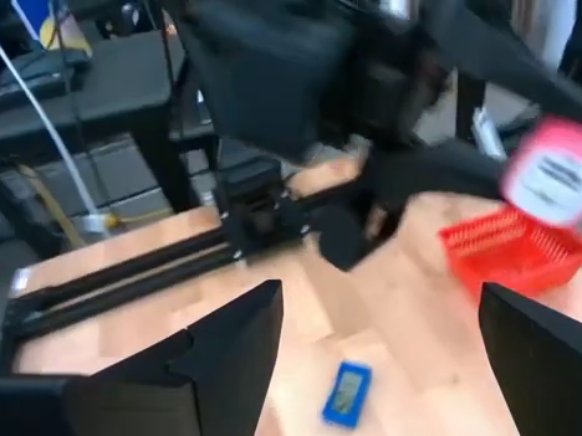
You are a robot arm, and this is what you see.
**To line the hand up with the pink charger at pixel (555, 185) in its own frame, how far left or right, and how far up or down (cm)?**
Aligning the claw with the pink charger at pixel (555, 185) in the gripper frame takes 6.3 cm to the right and 2.2 cm up.

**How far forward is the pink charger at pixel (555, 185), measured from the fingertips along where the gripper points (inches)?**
Estimated 1.5 in.

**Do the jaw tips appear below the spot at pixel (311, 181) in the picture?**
Yes.

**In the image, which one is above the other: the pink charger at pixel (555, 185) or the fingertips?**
In the image, the pink charger at pixel (555, 185) is above the fingertips.

